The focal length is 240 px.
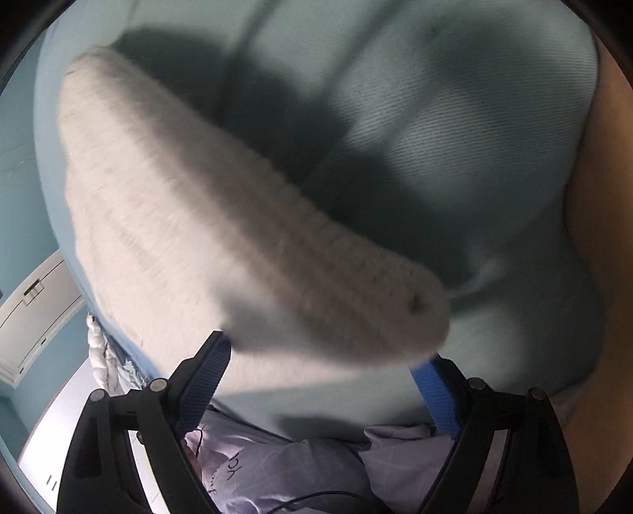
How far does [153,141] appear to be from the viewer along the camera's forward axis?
3.19 inches

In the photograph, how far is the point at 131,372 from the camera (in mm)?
397
